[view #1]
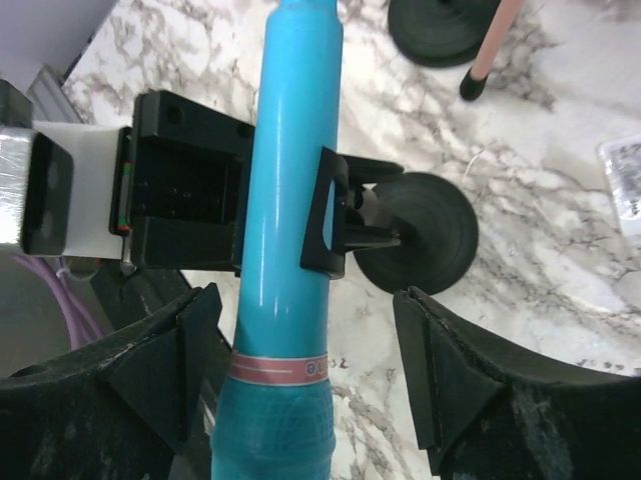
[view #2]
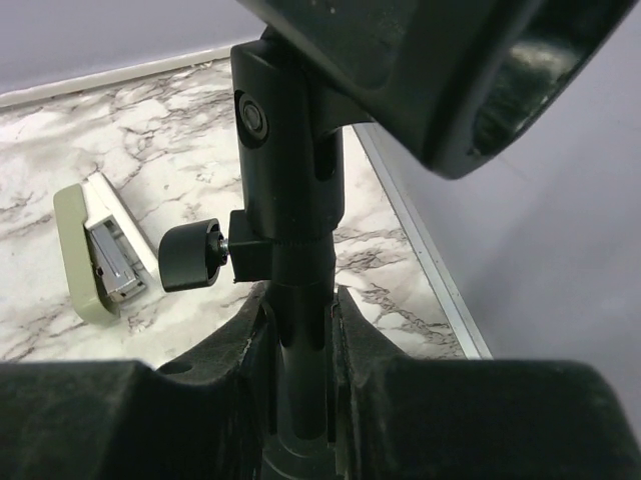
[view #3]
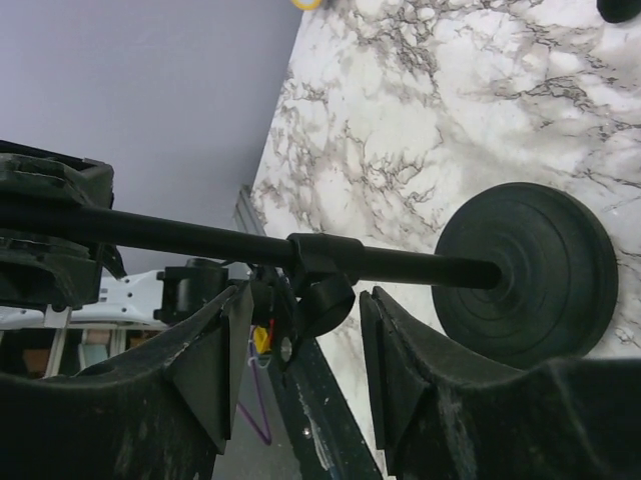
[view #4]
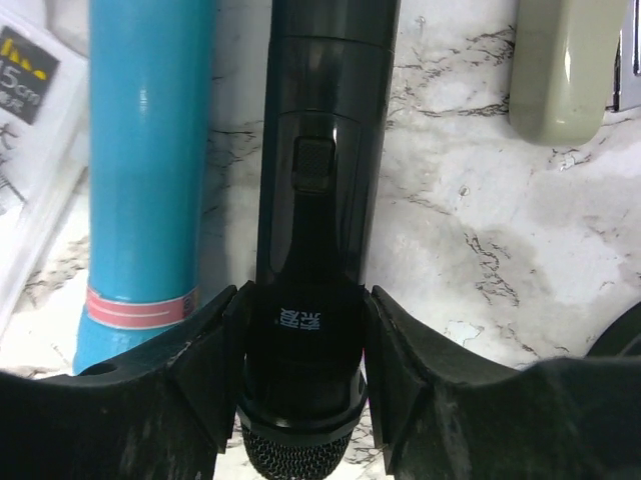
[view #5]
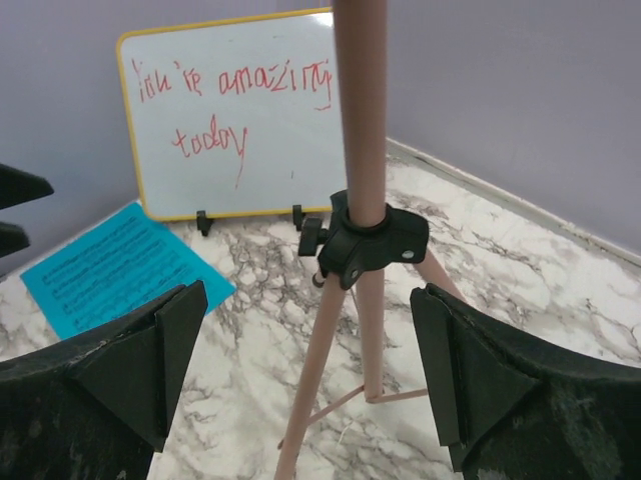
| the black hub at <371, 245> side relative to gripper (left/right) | right |
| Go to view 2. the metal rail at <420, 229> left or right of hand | right |
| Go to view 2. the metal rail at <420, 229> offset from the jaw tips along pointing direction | 11.1 cm |
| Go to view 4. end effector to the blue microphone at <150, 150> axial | 1.0 cm |
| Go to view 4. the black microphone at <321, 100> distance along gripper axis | 1.6 cm |
